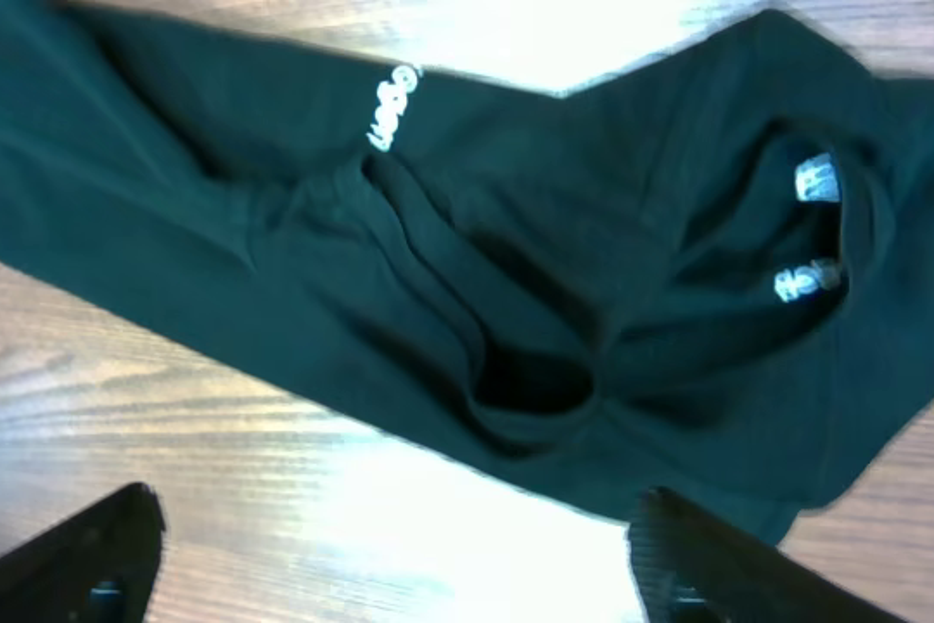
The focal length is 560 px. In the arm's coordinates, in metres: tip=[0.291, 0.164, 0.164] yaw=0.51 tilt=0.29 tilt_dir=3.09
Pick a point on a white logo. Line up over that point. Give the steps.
White logo: pixel (393, 89)
Going straight down, the gripper lands at: (484, 294)
Error right in the image ≈ -0.043 m
Error up in the image ≈ 0.085 m
Image right, in the arm's axes = (cos(yaw), sin(yaw)) = (cos(0.51), sin(0.51)) = (0.873, 0.488)
Image up, in the arm's axes = (-sin(yaw), cos(yaw)) = (-0.488, 0.873)
Move = error right × image right + error up × image up = -0.043 × (0.873, 0.488) + 0.085 × (-0.488, 0.873) = (-0.079, 0.053) m
New position = tip + move = (0.291, 0.164) + (-0.079, 0.053) = (0.212, 0.217) m
Distance to move = √((-0.079)² + 0.053²) = 0.095 m
Lined up before the move (within 0.02 m)? 0.095 ≥ 0.02, so no
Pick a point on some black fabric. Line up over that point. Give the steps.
Black fabric: pixel (493, 284)
Going straight down, the gripper lands at: (484, 294)
Error right in the image ≈ 0.004 m
Error up in the image ≈ 0.005 m
Image right, in the arm's axes = (cos(yaw), sin(yaw)) = (cos(0.51), sin(0.51)) = (0.873, 0.488)
Image up, in the arm's axes = (-sin(yaw), cos(yaw)) = (-0.488, 0.873)
Move = error right × image right + error up × image up = 0.004 × (0.873, 0.488) + 0.005 × (-0.488, 0.873) = (0.001, 0.006) m
New position = tip + move = (0.291, 0.164) + (0.001, 0.006) = (0.292, 0.170) m
Distance to move = √(0.001² + 0.006²) = 0.006 m
Lined up before the move (within 0.02 m)? 0.006 < 0.02, so yes
